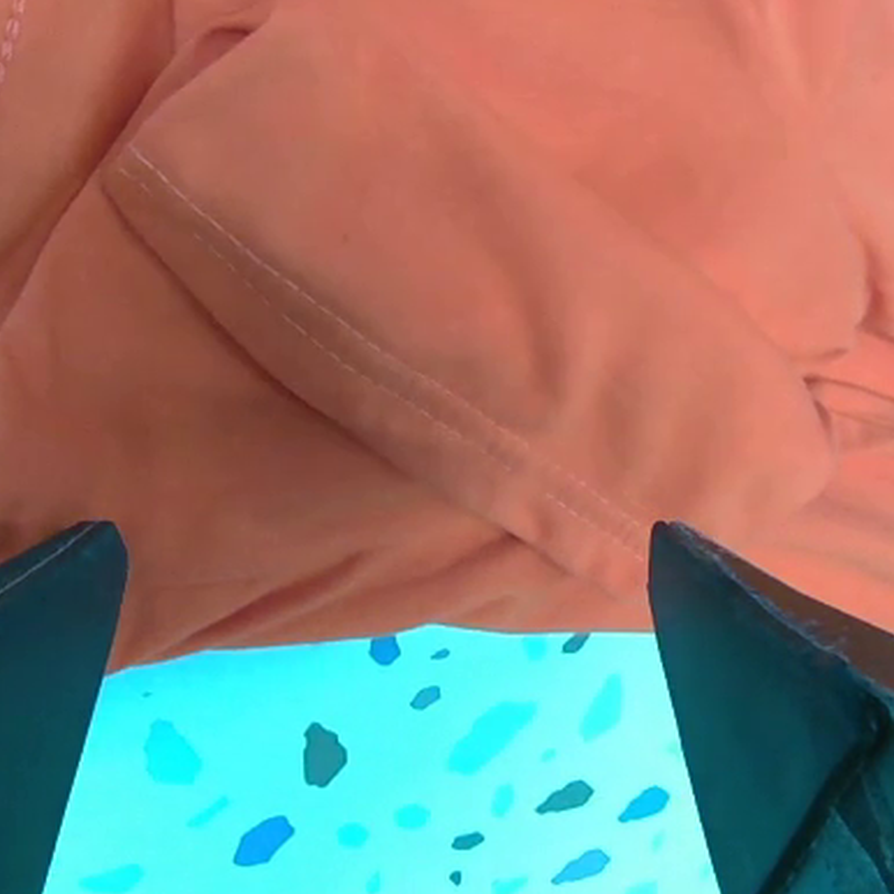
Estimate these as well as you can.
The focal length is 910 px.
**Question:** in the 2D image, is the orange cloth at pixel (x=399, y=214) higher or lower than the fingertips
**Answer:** higher

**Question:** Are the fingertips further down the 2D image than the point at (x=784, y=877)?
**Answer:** no

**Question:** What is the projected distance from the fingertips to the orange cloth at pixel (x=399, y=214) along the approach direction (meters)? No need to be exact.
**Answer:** 0.05 meters

